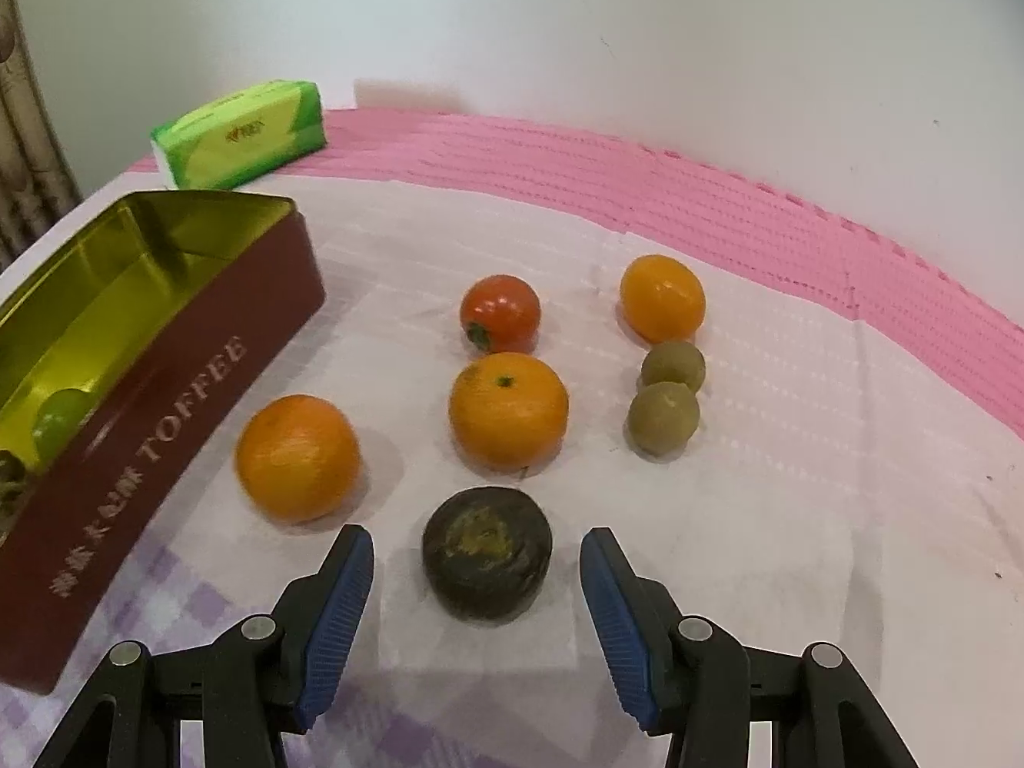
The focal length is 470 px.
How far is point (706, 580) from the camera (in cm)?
12.9
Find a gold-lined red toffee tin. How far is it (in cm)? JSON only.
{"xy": [164, 447], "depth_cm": 14.3}
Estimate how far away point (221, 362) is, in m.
0.16
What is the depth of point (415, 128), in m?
0.35
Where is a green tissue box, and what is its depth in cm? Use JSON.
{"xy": [238, 133], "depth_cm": 27.7}
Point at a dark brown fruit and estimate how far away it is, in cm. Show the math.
Pixel: (488, 581)
Edge pixels: (421, 554), (551, 554)
Size in the image = 551 - 421 = 130 px
True size ~ 3.4 cm
Depth = focal length * true size / size in the image = 470 * 3.4 / 130 = 12.3 cm
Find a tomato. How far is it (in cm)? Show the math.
Pixel: (500, 312)
Edge pixels: (460, 314), (541, 314)
Size in the image = 541 - 460 = 81 px
True size ~ 3.0 cm
Depth = focal length * true size / size in the image = 470 * 3.0 / 81 = 17.4 cm
